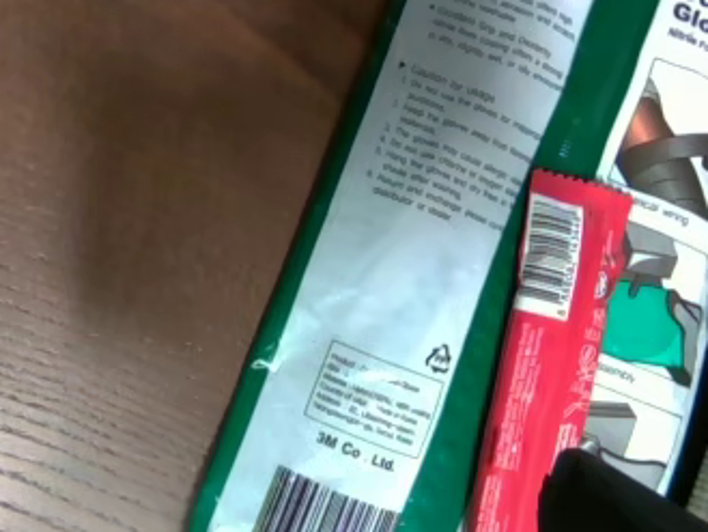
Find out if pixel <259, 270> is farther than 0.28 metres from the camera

Nope.

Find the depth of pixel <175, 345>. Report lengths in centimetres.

Its depth is about 19 centimetres.

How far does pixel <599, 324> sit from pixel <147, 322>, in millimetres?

Looks like 126 millimetres.

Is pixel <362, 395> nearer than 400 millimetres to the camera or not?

Yep.

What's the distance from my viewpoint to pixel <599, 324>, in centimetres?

The camera is 21 centimetres from pixel <599, 324>.

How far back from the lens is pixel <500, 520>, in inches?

Around 8 inches.

